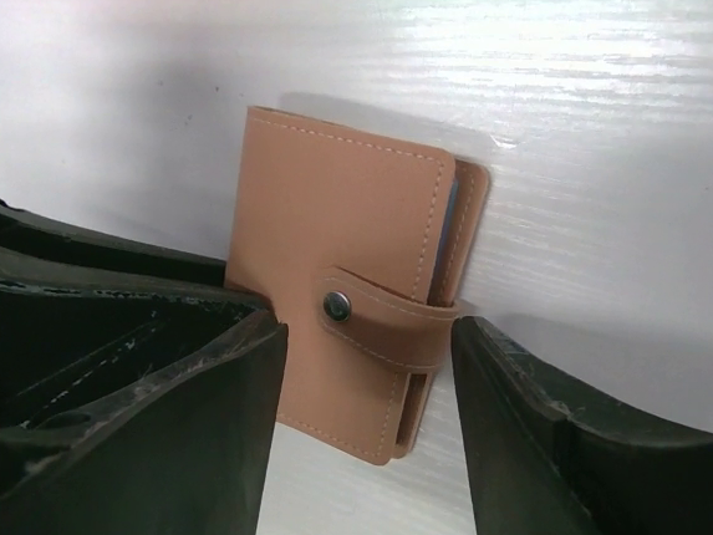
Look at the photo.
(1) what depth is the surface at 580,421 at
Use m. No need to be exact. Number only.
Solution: 0.07
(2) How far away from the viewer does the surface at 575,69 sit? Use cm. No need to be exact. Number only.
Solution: 14
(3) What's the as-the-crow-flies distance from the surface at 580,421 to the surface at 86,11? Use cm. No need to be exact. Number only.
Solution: 24
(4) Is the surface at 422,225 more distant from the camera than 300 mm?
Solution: no
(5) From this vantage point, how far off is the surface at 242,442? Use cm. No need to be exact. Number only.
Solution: 11
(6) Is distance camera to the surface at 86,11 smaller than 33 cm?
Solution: yes
